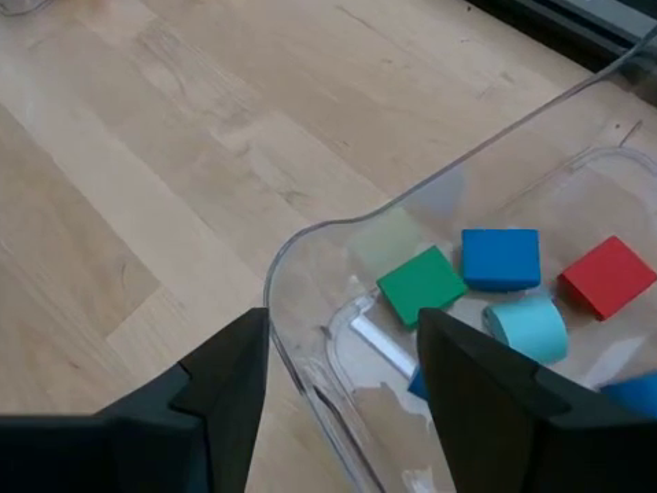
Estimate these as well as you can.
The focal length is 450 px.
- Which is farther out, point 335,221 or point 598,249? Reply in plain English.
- Point 335,221 is deeper.
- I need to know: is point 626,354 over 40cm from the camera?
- No.
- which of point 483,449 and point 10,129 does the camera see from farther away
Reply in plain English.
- Point 10,129 is further.
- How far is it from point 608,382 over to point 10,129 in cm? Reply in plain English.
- Just about 43.5cm.
